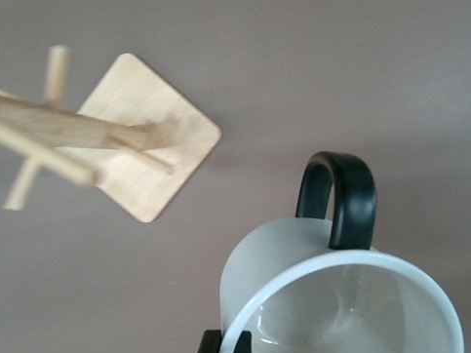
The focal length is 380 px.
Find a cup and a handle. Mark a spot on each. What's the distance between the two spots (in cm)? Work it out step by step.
Cup: pixel (338, 313), depth ≈ 21.6 cm
Handle: pixel (342, 170), depth ≈ 13.9 cm
Difference across the image ≈ 7.3 cm
Depth difference = 21.6 − 13.9 = 7.7 cm
Straight-line distance = √(difference across the image² + depth difference²) = √(7.3² + 7.7²) = 10.6 cm
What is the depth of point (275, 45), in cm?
47.5
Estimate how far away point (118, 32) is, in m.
0.477
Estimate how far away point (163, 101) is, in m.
0.478
